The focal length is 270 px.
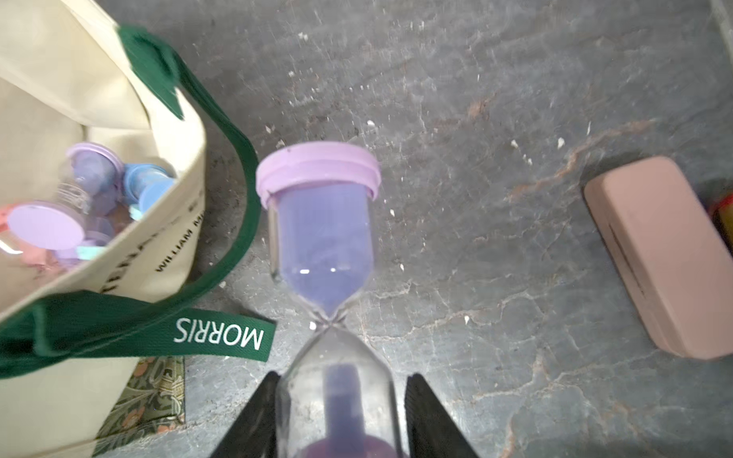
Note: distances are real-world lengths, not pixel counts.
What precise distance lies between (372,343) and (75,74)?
0.359m

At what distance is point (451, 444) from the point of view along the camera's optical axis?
63mm

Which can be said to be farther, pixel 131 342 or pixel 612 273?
pixel 612 273

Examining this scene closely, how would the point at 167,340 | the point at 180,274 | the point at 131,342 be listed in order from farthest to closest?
the point at 180,274, the point at 167,340, the point at 131,342

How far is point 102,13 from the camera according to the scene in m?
0.162

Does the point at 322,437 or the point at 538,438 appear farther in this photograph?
the point at 538,438

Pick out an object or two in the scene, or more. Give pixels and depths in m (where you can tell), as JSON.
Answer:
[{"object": "canvas bag", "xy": [43, 76], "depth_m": 0.213}, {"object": "green handle", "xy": [250, 185]}, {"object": "purple hourglass", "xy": [323, 225]}]

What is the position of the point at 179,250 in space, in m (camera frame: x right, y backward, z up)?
(-0.154, -0.210, -0.016)

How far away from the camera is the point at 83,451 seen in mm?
180

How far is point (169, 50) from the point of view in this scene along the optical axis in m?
0.132

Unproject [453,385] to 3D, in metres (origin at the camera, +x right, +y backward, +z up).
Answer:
(0.083, -0.261, -0.141)

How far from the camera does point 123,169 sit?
0.263m

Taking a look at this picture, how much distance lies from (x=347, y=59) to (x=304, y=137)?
4.26 inches

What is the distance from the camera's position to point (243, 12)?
350 mm

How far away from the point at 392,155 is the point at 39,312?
285 millimetres

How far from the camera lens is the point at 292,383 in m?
0.085

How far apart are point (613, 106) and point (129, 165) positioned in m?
0.519

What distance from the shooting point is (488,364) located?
264mm
